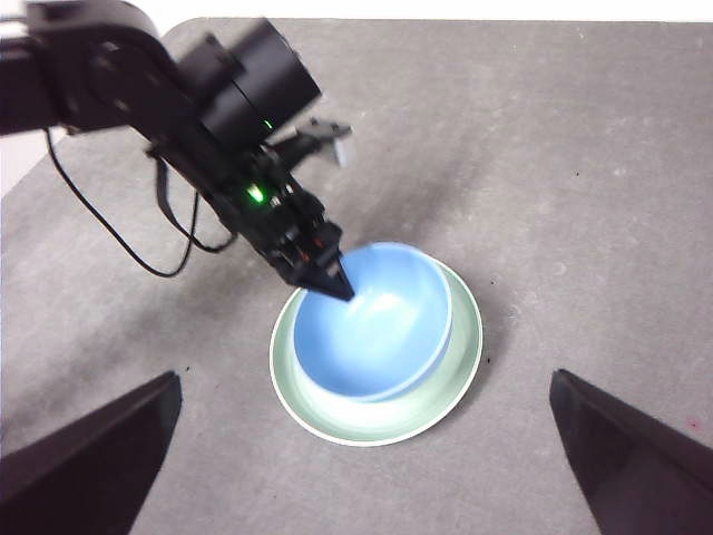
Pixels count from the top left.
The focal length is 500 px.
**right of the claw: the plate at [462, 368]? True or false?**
true

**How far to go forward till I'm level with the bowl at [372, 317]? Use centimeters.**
31.8

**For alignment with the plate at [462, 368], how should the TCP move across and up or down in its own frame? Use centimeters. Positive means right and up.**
(8.5, -17.2)

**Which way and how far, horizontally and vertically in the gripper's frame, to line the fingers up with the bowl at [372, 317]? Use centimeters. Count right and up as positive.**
(0.7, -14.4)

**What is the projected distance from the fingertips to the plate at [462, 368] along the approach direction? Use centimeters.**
27.5

